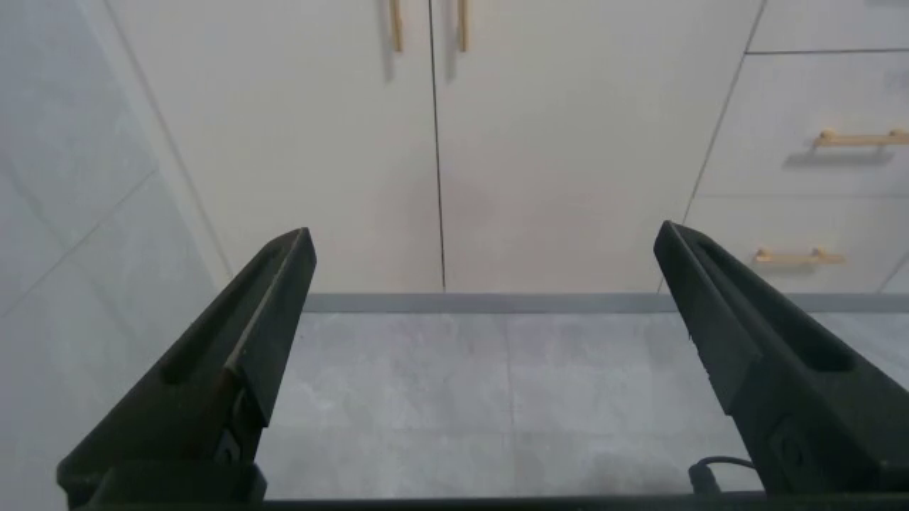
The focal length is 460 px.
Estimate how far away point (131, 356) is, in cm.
64.5
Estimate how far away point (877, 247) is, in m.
0.826
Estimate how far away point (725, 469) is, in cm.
73.5
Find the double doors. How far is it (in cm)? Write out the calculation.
Position in the image: (570, 142)
Edge pixels: (173, 146), (708, 146)
Apparent span = 708 - 173 = 535 px
True span ~ 80.1 cm
Depth = focal length * true span / apparent span = 460 * 80.1 / 535 = 68.9 cm
